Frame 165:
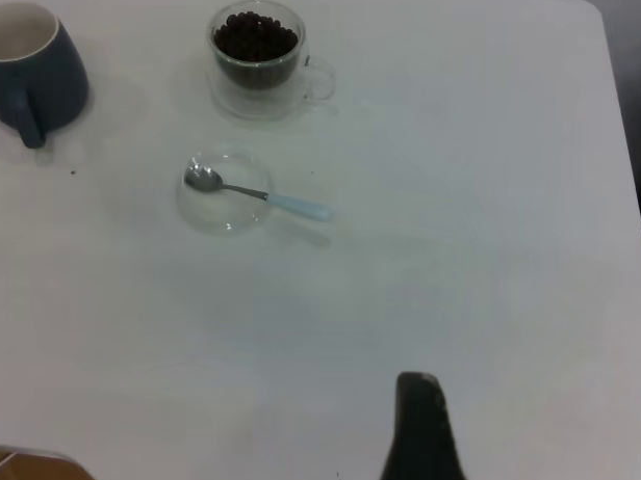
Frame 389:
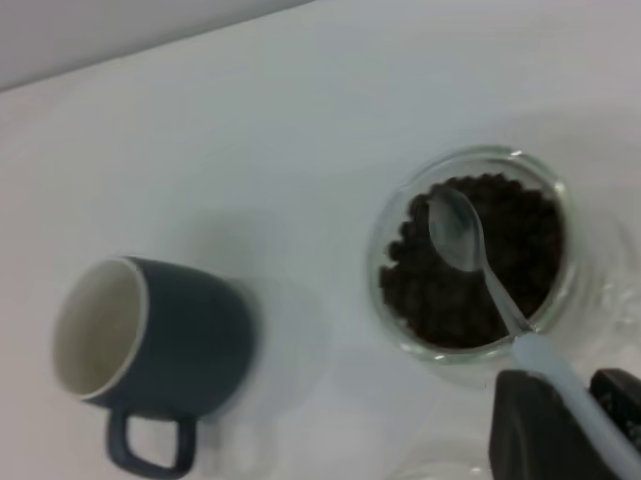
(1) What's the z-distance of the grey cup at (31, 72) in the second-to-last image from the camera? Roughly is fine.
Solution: About 21 in.
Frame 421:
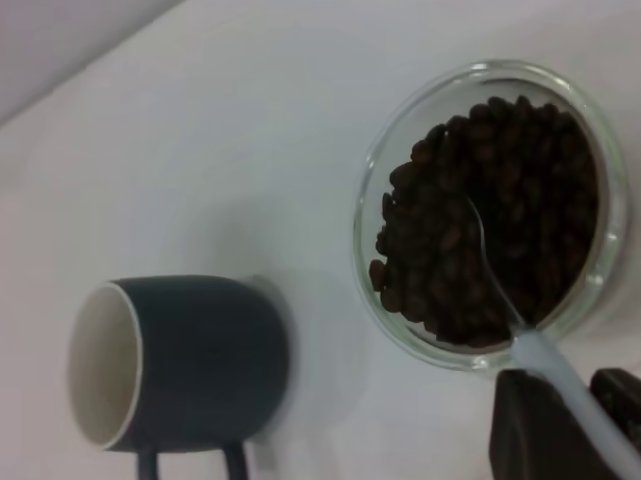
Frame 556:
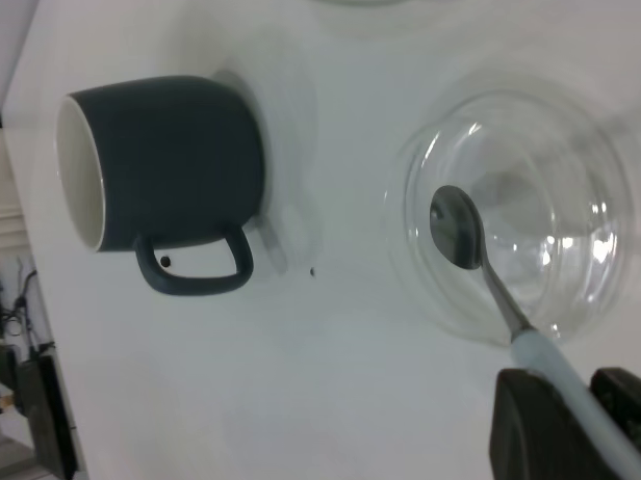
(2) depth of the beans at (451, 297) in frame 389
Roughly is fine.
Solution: About 10 in.
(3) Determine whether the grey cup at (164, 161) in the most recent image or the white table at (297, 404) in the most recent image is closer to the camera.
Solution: The grey cup.
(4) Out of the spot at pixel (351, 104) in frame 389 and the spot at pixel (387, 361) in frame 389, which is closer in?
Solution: The spot at pixel (387, 361) in frame 389.
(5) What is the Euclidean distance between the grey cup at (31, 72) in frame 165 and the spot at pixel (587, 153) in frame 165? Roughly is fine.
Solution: About 20 in.
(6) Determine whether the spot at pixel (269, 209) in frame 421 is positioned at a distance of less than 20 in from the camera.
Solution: Yes.
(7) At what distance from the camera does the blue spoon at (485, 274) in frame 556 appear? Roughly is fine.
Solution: About 9 in.
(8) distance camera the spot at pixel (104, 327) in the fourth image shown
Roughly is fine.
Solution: About 26 in.
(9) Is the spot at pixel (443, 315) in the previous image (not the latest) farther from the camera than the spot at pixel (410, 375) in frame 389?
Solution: No.
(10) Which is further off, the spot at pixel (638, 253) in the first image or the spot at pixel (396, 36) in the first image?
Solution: The spot at pixel (396, 36) in the first image.
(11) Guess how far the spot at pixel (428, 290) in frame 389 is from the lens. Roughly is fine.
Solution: About 10 in.
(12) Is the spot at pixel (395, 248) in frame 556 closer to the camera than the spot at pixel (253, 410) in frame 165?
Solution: Yes.
